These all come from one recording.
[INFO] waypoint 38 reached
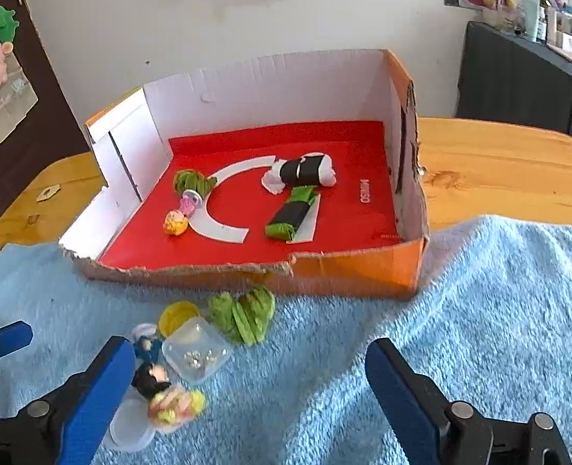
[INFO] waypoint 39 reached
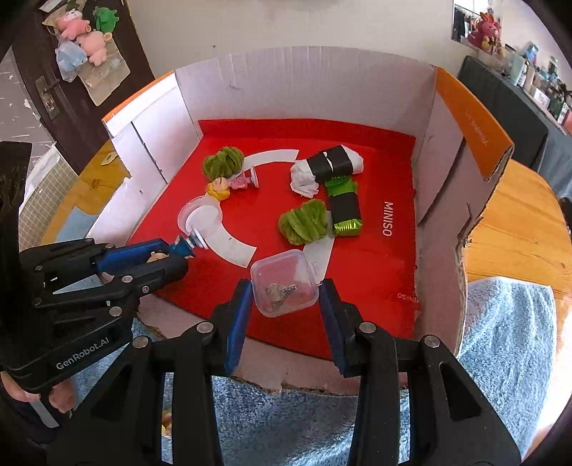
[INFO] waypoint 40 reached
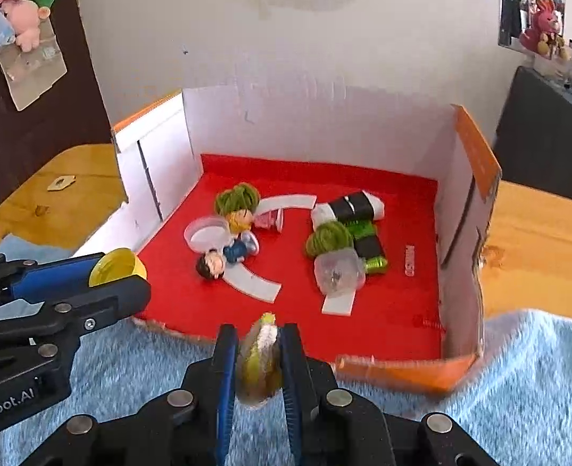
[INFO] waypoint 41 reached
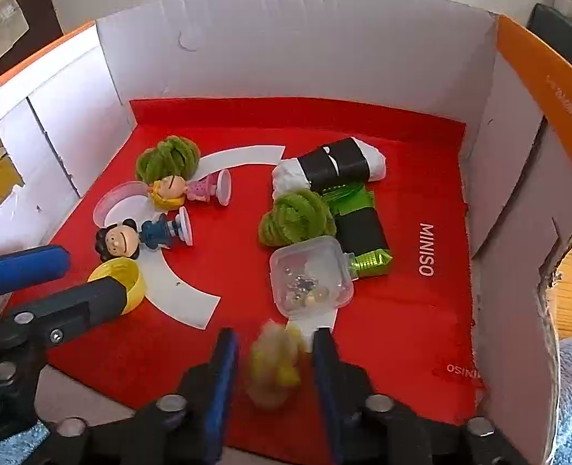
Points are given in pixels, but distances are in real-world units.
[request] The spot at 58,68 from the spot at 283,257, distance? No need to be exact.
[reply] It comes to 20 cm.
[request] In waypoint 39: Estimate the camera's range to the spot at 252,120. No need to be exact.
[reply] It's roughly 22 cm from the lens.
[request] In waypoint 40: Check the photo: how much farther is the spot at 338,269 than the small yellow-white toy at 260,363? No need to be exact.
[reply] 14 cm more distance.
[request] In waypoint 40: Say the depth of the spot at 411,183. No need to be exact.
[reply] Looks like 30 cm.
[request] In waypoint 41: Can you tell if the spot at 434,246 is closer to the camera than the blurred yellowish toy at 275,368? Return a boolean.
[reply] false
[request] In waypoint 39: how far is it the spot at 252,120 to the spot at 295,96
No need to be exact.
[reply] It comes to 6 cm.
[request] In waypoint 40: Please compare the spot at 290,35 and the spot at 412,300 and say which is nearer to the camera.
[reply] It looks like the spot at 412,300 is nearer.
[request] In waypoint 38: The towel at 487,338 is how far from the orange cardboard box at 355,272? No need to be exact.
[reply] It's about 10 cm.
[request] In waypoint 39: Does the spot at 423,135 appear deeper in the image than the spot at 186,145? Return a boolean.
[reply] false
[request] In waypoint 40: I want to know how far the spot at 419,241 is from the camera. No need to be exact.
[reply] It's about 27 cm away.
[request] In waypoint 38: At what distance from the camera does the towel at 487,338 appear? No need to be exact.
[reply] Somewhere near 16 cm.
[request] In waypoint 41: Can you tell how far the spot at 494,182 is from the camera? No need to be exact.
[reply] Depth: 15 cm.
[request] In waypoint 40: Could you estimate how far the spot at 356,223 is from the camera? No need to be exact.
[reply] Looks like 28 cm.
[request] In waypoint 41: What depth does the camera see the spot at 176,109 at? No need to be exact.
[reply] It's roughly 24 cm from the lens.
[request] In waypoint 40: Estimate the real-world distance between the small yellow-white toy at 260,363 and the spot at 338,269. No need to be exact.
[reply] It's about 15 cm.
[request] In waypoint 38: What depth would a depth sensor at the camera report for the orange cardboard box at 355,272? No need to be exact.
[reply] 17 cm from the camera.
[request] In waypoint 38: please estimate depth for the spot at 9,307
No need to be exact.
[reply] The depth is 24 cm.
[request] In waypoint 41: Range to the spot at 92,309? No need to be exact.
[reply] 11 cm or so.
